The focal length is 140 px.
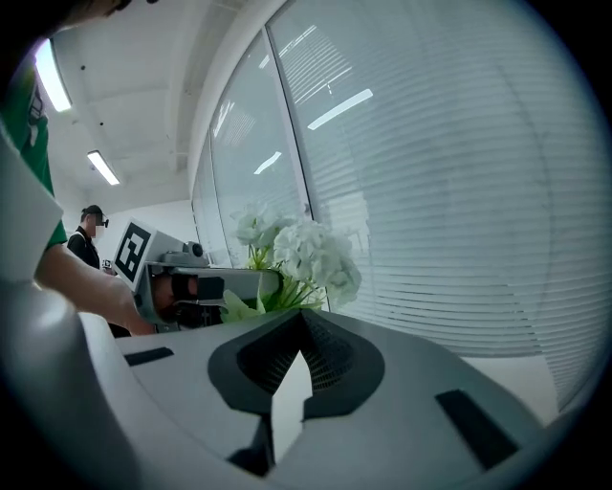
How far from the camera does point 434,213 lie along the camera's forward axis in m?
0.237

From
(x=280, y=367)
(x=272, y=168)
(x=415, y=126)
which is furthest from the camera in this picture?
(x=272, y=168)

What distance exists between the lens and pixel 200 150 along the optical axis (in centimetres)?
157.3

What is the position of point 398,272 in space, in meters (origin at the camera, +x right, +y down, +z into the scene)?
(0.233, 0.078, 0.319)

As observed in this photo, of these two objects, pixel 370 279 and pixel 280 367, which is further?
pixel 370 279

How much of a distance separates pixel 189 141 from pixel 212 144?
2486mm

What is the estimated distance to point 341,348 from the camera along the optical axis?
0.214 feet

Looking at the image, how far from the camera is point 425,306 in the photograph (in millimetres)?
277

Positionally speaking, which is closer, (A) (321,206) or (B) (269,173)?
(A) (321,206)

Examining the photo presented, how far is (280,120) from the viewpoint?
18.05 inches

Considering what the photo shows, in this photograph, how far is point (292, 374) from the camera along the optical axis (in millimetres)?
316

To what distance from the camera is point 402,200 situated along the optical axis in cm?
28.1

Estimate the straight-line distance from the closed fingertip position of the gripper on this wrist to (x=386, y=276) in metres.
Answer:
0.325

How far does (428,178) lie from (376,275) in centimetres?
26.6

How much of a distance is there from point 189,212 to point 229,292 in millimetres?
4854

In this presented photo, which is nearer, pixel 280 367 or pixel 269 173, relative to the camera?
pixel 280 367

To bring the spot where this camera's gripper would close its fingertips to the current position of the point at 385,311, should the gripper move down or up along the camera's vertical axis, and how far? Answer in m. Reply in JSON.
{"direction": "down", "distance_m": 0.148}

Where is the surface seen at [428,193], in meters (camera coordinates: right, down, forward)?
(0.258, -0.098, 0.237)

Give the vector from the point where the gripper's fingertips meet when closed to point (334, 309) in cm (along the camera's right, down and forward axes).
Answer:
(11.4, 19.5, 38.2)

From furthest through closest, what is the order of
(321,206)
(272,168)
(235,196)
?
(235,196) > (272,168) > (321,206)

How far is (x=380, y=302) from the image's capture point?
367 mm

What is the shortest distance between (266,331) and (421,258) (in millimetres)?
350

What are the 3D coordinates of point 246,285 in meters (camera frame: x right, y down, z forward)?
(-0.051, 0.039, 0.118)

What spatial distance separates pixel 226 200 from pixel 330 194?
0.960m

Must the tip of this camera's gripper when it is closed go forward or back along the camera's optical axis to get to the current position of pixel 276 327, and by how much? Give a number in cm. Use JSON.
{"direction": "back", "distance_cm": 2.8}

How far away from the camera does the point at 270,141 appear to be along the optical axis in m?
0.527

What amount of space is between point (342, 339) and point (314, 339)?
28mm
